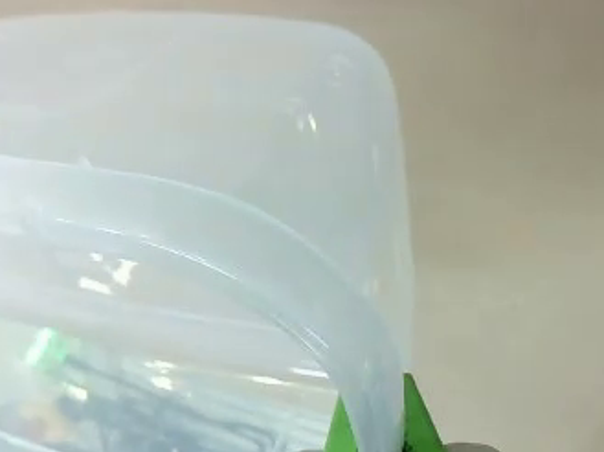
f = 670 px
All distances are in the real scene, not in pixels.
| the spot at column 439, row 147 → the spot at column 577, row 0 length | 4 inches |
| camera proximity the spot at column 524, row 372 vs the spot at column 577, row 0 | the spot at column 577, row 0 |
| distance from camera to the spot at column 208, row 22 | 14 inches |
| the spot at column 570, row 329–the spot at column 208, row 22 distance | 11 inches |
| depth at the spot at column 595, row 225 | 14 inches |
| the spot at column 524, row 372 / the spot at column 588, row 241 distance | 5 inches |
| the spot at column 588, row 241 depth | 14 inches |
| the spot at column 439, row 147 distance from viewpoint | 14 inches |
